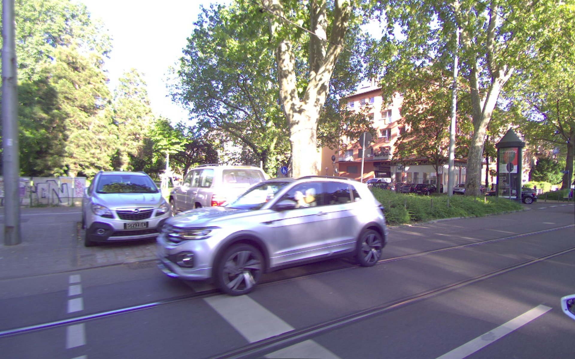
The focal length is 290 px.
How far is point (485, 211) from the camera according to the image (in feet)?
51.5

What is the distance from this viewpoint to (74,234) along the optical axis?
24.4 feet

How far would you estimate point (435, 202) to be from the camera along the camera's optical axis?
559 inches

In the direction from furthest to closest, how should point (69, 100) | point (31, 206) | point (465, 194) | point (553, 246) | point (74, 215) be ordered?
point (69, 100), point (465, 194), point (31, 206), point (74, 215), point (553, 246)

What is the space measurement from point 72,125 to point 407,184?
130 ft

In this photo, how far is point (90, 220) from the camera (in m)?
5.98

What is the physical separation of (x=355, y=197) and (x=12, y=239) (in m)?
7.28

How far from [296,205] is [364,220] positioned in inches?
56.4

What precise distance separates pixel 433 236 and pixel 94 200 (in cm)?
843

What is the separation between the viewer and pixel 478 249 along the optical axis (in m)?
6.76

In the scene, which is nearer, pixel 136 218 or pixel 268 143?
pixel 136 218

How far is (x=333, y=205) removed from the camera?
4852mm

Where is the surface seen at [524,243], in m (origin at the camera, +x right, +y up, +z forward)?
(5.97, -1.52, 7.50)

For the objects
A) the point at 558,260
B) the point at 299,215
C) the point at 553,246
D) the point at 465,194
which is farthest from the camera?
the point at 465,194

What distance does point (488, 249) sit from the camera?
673cm

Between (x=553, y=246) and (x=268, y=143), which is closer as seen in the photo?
(x=553, y=246)

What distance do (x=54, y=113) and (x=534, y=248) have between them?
1474 inches

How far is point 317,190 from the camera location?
5.25 metres

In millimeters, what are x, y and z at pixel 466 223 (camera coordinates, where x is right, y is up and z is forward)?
(6700, -1542, 11198)

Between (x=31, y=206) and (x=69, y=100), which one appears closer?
(x=31, y=206)

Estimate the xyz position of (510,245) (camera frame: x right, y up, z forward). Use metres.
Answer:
(5.42, -1.50, 7.23)

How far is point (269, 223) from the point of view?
4.11m

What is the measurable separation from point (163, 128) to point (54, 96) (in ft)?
61.6
